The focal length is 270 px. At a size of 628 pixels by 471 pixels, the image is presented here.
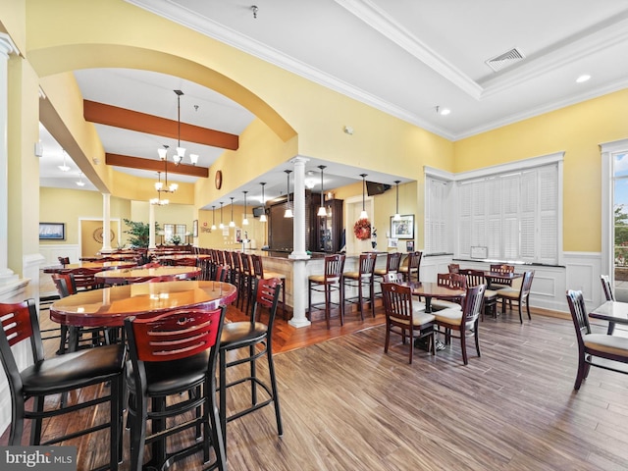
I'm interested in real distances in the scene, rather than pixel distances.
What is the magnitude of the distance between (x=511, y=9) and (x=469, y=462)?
13.6ft

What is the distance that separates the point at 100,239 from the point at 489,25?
47.1ft

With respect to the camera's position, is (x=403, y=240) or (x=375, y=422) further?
(x=403, y=240)

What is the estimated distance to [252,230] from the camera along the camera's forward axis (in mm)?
11531

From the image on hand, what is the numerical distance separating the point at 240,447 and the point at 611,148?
6.22 meters

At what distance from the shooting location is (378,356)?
2900mm

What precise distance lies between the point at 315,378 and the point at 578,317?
2300 mm

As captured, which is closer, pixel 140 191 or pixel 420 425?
pixel 420 425

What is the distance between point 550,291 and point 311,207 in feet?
20.5

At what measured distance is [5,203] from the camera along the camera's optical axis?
2051 mm

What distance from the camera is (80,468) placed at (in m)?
1.49

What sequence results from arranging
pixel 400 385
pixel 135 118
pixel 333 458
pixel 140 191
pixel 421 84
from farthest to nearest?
pixel 140 191 > pixel 135 118 > pixel 421 84 > pixel 400 385 > pixel 333 458

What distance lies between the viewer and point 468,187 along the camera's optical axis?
5984 millimetres

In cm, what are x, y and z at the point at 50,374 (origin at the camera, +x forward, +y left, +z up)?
(131, 128, -67)

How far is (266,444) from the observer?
1695mm

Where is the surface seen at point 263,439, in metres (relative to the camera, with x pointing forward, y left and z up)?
(1.74, 0.32, -1.31)

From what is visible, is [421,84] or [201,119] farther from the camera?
[201,119]

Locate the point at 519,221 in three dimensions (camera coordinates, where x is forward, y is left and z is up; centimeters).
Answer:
(520, -395, 27)

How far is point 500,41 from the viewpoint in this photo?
3414 mm

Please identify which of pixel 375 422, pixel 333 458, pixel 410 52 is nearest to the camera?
pixel 333 458

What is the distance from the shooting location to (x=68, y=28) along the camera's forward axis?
240cm

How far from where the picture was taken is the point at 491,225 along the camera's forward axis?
5.60 metres

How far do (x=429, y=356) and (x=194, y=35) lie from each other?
431 cm
